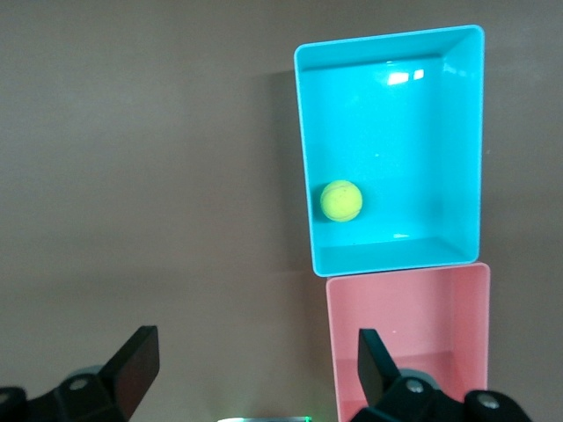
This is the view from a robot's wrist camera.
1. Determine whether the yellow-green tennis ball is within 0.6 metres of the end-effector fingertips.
Yes
